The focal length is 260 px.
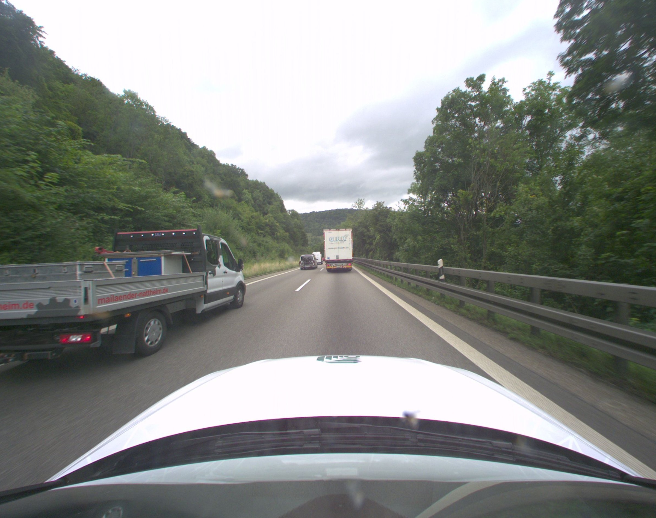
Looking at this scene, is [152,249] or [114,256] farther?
[152,249]

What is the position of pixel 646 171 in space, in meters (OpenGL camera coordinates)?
(9.19, 2.49, -7.34)

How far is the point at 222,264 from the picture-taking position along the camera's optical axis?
727 centimetres

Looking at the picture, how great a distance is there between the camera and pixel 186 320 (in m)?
5.37

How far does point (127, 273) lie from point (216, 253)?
2609 millimetres

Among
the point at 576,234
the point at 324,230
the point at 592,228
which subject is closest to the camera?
the point at 592,228

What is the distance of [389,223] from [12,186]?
128 feet

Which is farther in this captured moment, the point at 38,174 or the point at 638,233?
the point at 38,174

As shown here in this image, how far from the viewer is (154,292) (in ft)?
14.7

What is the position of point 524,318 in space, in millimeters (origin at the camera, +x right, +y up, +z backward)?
(3101, -925, -4106)

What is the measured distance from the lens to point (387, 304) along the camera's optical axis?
319 inches

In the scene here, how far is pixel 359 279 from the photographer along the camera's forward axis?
16630 mm

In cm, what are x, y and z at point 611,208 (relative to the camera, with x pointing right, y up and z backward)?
(892, 156, -805)

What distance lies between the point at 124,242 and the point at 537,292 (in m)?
7.25

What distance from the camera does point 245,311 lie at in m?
7.53

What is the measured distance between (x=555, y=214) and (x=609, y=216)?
327 cm

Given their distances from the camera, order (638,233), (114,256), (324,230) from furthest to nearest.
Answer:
(324,230) → (638,233) → (114,256)

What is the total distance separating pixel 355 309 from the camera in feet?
24.3

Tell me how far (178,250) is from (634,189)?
13.1 meters

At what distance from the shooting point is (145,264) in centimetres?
495

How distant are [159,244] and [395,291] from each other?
8.56 meters

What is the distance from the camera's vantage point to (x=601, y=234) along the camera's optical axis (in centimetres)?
884

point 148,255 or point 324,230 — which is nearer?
point 148,255
